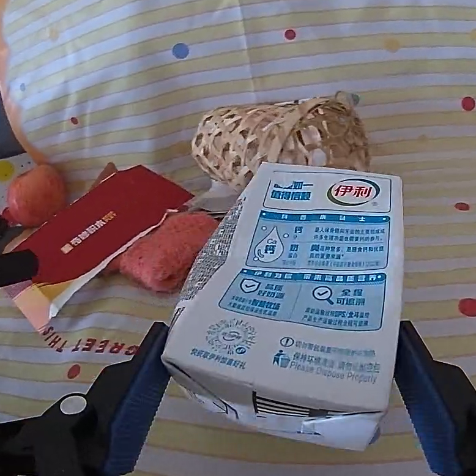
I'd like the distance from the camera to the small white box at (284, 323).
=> about 10.5cm
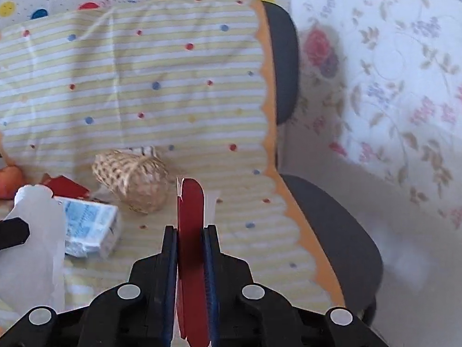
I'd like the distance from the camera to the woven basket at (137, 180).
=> about 42.3cm
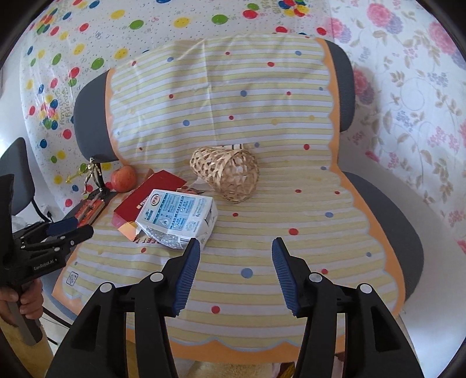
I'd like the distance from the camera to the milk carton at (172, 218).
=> about 23.9cm
